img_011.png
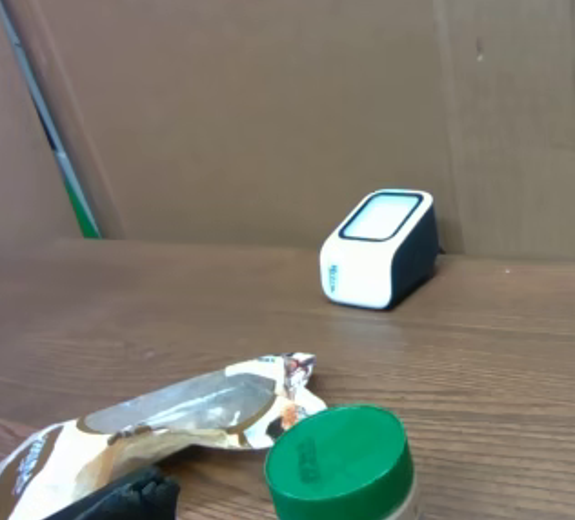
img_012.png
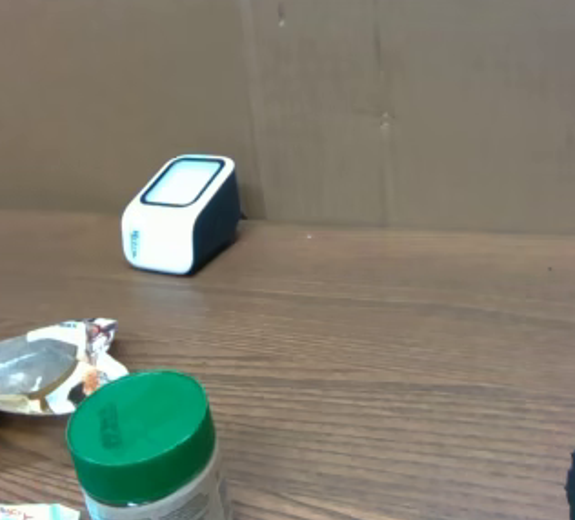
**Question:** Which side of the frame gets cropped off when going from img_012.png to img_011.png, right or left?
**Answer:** right

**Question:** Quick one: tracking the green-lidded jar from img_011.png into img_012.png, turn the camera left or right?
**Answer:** left

